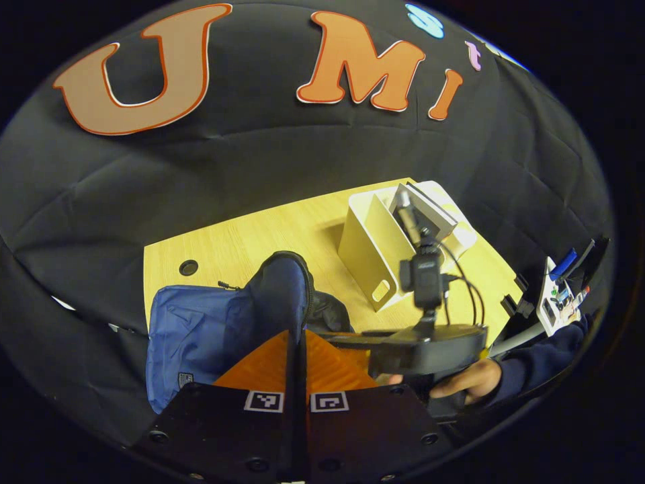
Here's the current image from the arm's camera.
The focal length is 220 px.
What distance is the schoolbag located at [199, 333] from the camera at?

From the viewpoint of this photo, the schoolbag located at [199, 333] is 11.9 in away.

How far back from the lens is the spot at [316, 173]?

The spot at [316, 173] has a depth from the camera of 24.5 in.

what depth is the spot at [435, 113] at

Along the camera's viewing axis, the spot at [435, 113] is 22.7 in out.

